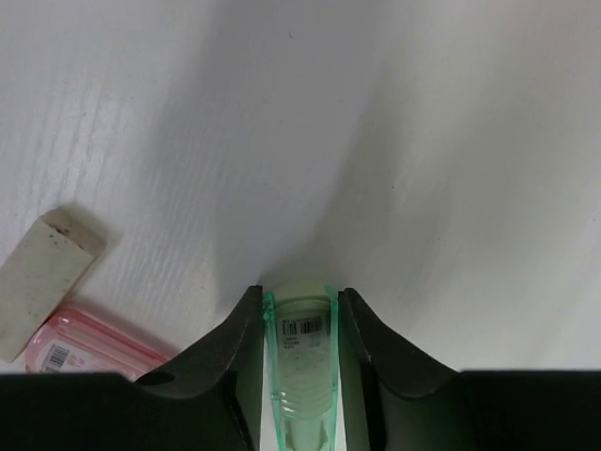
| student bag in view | NO |
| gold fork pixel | Not in view |
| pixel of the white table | <443, 132> |
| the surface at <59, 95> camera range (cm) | 13.2 |
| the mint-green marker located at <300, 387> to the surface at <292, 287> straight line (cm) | 3.4 |
